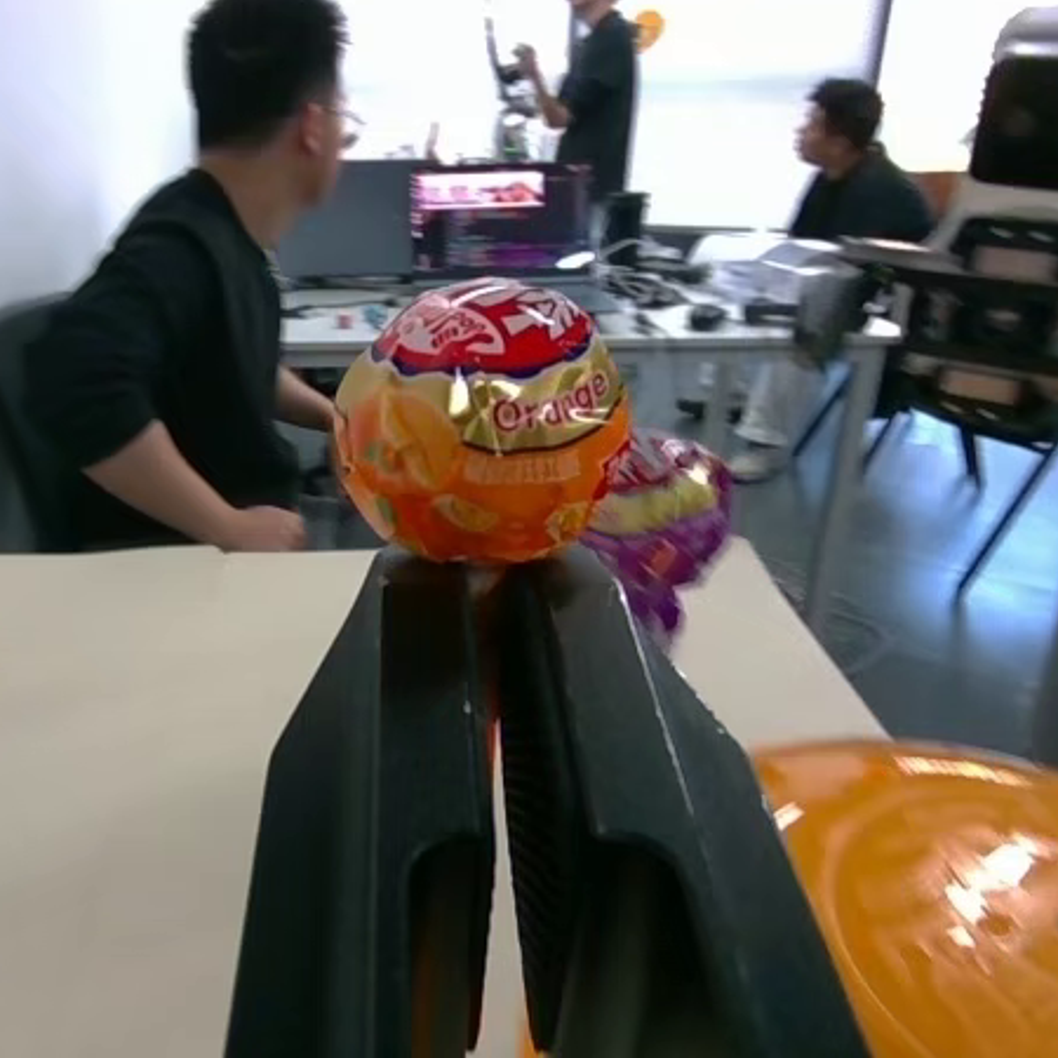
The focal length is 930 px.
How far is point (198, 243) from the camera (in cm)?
92.8
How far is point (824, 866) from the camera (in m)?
0.142
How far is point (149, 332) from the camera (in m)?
0.888
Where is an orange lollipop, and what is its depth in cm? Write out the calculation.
Pixel: (483, 412)
Edge pixels: (339, 420), (626, 420)
Apparent span = 626 - 339 = 287 px
True span ≈ 2.6 cm
Depth = focal length * true span / apparent span = 930 * 2.6 / 287 = 8.4 cm
